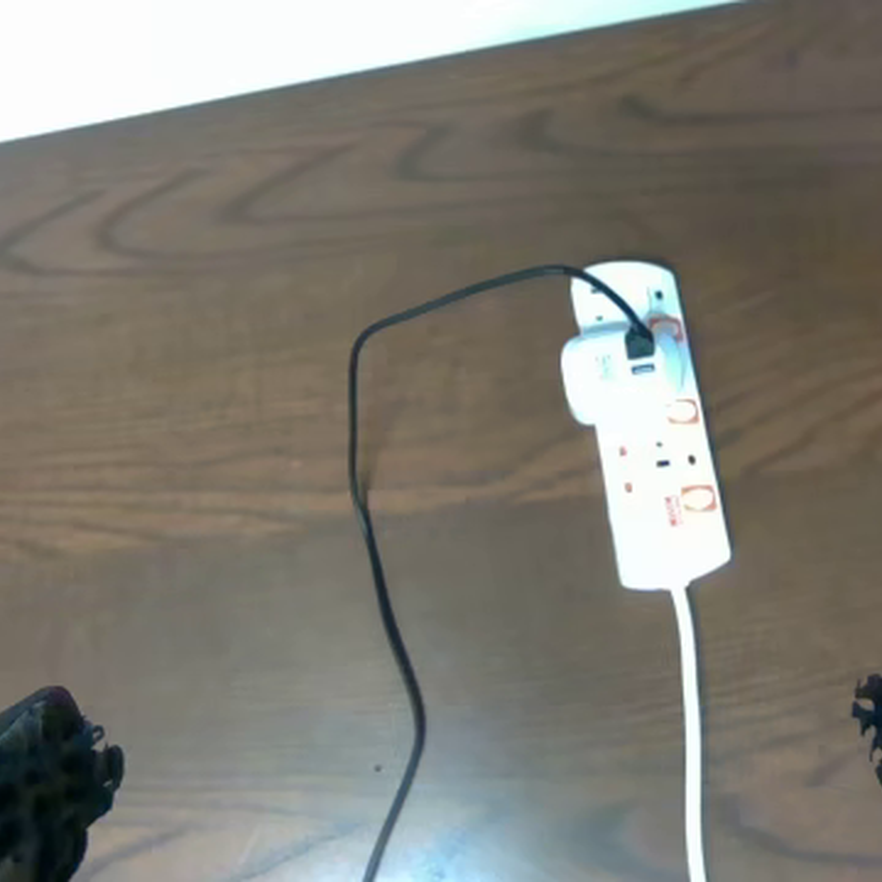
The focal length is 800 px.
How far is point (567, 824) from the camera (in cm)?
45.6
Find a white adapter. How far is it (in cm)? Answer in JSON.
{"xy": [638, 400], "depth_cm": 46.7}
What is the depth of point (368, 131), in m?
0.601
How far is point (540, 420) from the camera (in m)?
0.521
